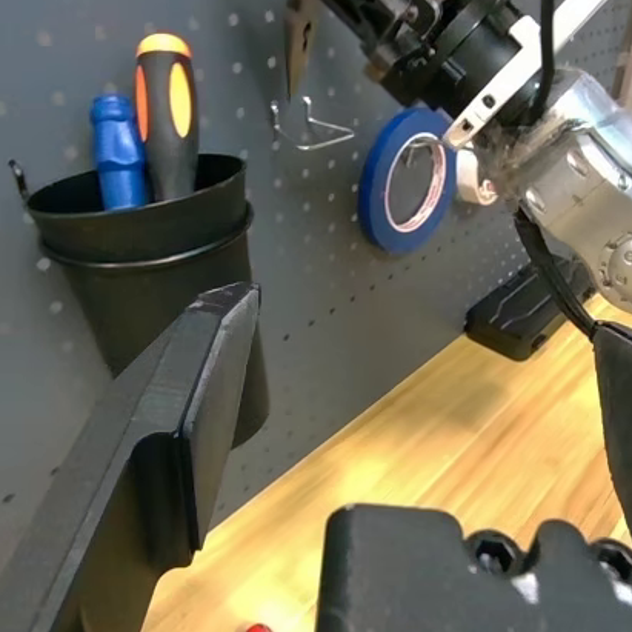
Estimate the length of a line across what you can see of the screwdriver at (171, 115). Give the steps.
Physical size ≈ 2.6 cm
Edge pixels: (137, 118), (196, 114)
Size in the image = sqrt((196 - 137)^2 + (118 - 114)^2) = 59 px
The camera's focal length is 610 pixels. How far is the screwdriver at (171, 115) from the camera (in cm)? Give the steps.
Distance from the camera = focal length * physical size / size in the image = 610 * 2.6 / 59 = 26.9 cm
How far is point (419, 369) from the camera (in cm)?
63.3
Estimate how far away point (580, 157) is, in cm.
25.5
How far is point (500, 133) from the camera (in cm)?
27.4
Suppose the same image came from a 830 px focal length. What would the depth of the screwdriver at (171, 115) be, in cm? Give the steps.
Distance from the camera = focal length * physical size / size in the image = 830 * 2.6 / 59 = 36.6 cm
